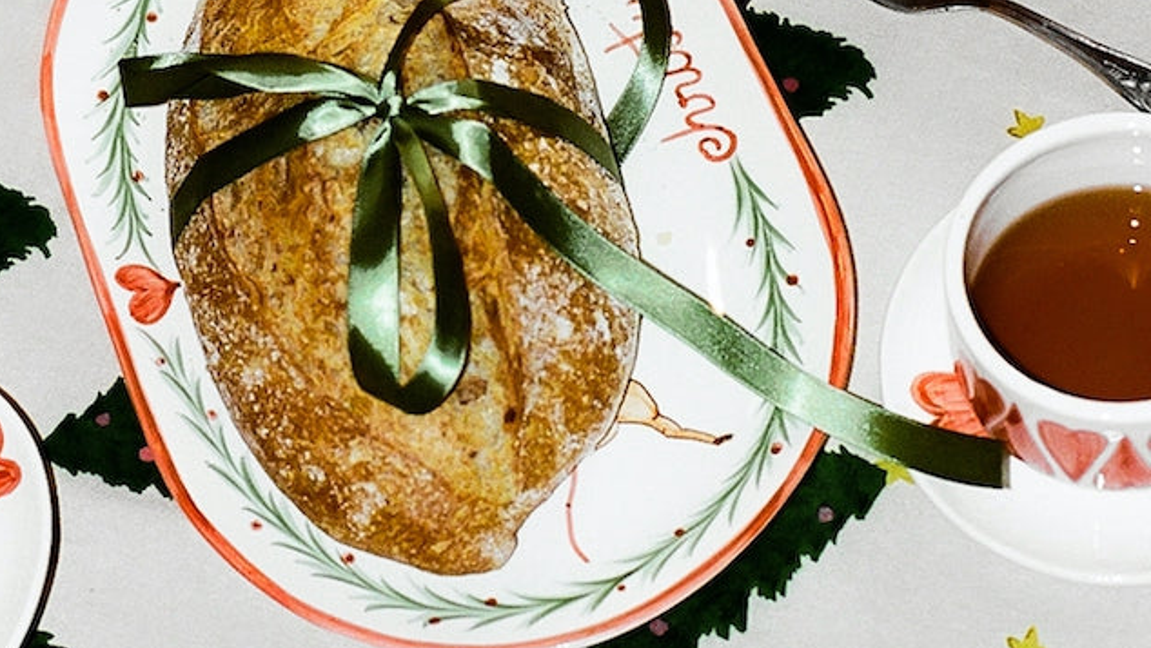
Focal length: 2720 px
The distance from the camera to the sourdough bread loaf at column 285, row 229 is 85.3 centimeters.
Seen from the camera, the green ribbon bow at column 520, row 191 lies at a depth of 83.6 centimeters.
